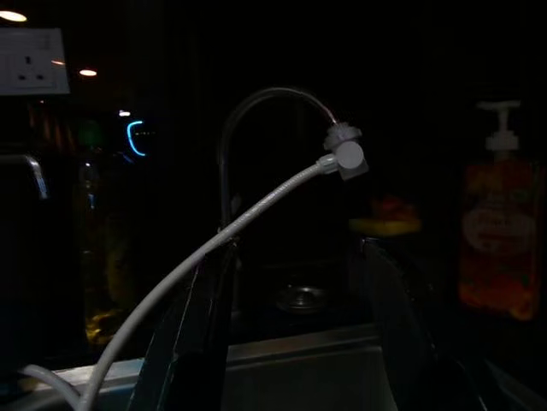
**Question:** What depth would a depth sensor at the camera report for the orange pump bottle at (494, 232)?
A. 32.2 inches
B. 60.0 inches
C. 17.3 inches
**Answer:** C

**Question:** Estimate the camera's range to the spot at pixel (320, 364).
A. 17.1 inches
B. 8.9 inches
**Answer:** A

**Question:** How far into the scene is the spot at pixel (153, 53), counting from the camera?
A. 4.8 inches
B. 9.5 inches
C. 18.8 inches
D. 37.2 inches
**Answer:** C

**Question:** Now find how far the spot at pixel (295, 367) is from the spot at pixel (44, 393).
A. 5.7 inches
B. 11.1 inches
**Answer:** B

